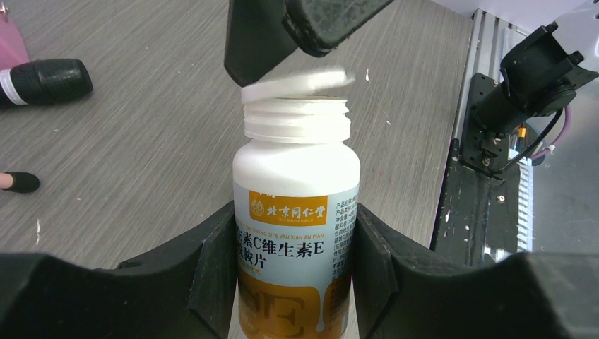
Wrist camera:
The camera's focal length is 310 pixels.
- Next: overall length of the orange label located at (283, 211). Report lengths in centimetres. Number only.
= 2.7
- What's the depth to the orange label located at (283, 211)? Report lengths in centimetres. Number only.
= 10.2
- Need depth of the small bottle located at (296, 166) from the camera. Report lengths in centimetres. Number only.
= 10.0
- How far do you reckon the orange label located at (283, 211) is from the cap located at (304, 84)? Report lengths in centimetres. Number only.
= 4.1
